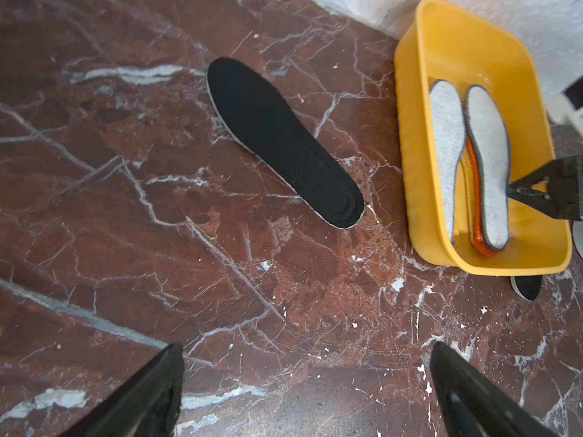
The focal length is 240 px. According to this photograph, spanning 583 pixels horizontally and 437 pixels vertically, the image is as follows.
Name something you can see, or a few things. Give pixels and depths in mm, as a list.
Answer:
- black insole (281, 143): 287 mm
- orange insole (474, 197): 354 mm

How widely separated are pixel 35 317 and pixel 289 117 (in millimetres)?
286

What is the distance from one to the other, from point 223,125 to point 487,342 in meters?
0.448

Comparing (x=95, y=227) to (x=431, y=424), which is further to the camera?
(x=431, y=424)

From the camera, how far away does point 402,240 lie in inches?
12.68

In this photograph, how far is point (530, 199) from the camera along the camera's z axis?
309 millimetres

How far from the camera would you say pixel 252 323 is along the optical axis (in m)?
0.251

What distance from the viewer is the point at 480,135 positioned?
35.8 centimetres

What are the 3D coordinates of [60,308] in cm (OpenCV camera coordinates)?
(-18.7, 6.9, 21.4)

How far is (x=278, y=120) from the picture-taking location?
0.957 ft

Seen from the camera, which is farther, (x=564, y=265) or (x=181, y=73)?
(x=564, y=265)

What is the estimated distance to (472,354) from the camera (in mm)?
322

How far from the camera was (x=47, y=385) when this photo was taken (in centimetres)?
20.3

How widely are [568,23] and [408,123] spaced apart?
356mm

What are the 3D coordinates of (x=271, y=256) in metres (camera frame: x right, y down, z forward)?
(-0.021, 0.039, 0.269)

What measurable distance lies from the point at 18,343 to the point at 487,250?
512 mm

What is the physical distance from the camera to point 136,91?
0.261m

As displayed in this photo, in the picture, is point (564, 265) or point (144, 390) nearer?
point (144, 390)
